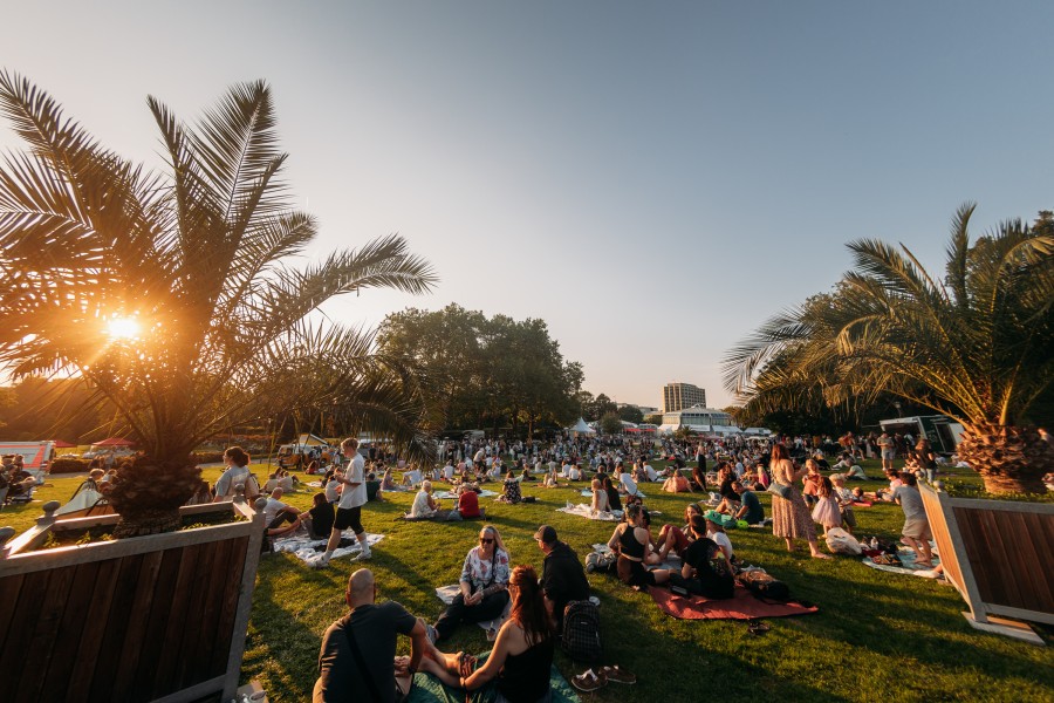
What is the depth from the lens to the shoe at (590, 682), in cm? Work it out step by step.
Edge pixels: (574, 688), (601, 675)
True span across the view ~ 25.6 cm
Apparent span = sqrt((601 - 574)**2 + (688 - 675)**2) = 30 px
Focal length ~ 390 px
Depth = focal length * true span / apparent span = 390 * 25.6 / 30 = 332.8 cm
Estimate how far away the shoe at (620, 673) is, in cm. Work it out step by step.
Edge pixels: (598, 671), (636, 678)
True span across the view ~ 34.7 cm
Apparent span = sqrt((636 - 598)**2 + (678 - 671)**2) = 39 px
Depth = focal length * true span / apparent span = 390 * 34.7 / 39 = 347.0 cm
